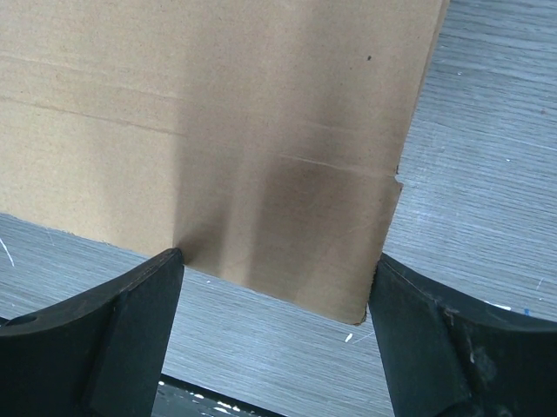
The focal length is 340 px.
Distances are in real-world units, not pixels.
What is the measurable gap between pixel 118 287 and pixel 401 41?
0.11 m

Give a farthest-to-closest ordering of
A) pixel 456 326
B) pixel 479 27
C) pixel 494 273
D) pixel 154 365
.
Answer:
pixel 494 273, pixel 479 27, pixel 154 365, pixel 456 326

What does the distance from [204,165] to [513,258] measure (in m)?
0.20

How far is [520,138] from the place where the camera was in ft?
0.61

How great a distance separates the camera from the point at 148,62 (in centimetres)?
12.6

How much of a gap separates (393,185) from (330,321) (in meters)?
0.16

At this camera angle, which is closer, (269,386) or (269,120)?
(269,120)

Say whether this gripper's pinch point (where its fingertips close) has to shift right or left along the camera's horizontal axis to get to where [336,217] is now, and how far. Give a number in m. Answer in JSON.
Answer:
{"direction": "right", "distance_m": 0.025}

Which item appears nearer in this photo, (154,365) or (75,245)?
(154,365)

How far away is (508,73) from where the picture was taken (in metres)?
0.18

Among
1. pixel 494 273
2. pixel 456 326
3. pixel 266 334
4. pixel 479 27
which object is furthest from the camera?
pixel 266 334

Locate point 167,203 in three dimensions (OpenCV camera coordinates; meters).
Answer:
(-0.044, -0.004, 0.140)

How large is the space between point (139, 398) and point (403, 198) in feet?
0.57

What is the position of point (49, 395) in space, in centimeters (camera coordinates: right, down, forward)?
(-4.3, 3.5, 6.5)

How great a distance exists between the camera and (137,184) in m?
0.14

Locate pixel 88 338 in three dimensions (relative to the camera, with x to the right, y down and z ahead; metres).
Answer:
(-0.042, 0.028, 0.076)

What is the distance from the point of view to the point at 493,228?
8.02 inches

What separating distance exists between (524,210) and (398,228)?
0.07 metres

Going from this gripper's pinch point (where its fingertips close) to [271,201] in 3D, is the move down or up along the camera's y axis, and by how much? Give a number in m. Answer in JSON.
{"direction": "up", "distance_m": 0.022}

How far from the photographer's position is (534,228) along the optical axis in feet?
0.65

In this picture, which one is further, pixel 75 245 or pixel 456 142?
pixel 75 245

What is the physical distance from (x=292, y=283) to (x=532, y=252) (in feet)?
0.53

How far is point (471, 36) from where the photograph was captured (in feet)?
0.57

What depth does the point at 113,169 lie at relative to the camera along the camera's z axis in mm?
142

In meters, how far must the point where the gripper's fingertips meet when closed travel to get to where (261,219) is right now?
0.02

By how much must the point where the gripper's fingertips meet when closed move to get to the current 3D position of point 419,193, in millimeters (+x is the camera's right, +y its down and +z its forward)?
(90, -29, 56)

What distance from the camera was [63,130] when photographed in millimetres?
143
